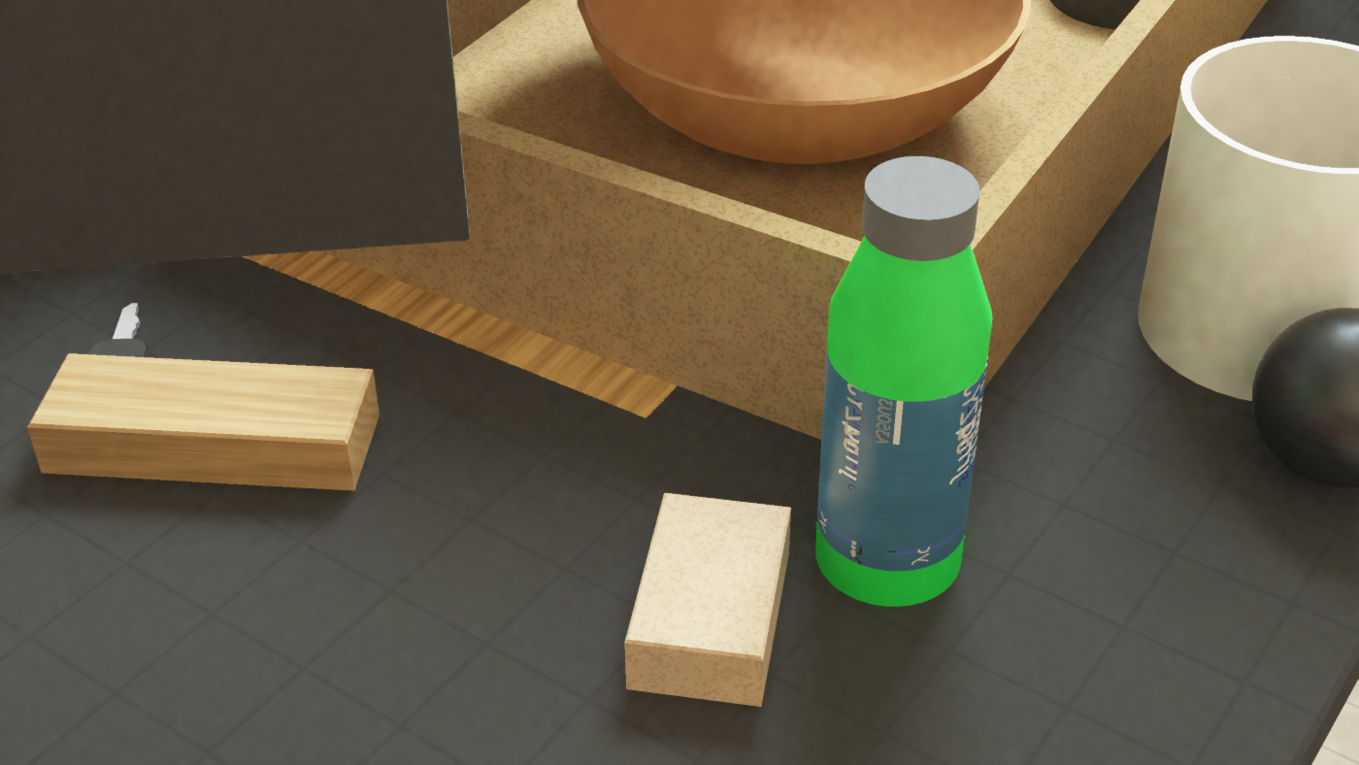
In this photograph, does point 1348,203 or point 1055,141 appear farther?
point 1055,141

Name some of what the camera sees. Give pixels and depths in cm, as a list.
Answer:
- bottle (904, 388): 49.4 cm
- box (709, 600): 52.2 cm

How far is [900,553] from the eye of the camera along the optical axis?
0.534 meters

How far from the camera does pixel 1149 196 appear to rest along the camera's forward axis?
0.716 m

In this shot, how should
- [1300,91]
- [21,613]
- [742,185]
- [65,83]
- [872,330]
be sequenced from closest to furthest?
[65,83], [872,330], [21,613], [1300,91], [742,185]

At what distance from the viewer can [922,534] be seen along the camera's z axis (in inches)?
20.87

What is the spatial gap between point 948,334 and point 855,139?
207 millimetres

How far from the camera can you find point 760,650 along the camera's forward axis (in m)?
0.507

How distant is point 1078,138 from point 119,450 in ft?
1.101

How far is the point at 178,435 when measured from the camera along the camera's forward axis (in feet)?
1.899

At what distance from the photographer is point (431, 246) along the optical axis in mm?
655

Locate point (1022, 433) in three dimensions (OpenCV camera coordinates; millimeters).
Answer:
(114, 17, 608)

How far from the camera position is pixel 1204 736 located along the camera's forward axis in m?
0.509

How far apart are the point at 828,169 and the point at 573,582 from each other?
0.793 feet

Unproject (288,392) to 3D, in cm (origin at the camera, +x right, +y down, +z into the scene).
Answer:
(-12.7, 0.3, 59.3)

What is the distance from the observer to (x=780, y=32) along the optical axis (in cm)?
79.7

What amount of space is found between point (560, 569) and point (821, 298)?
0.117 meters
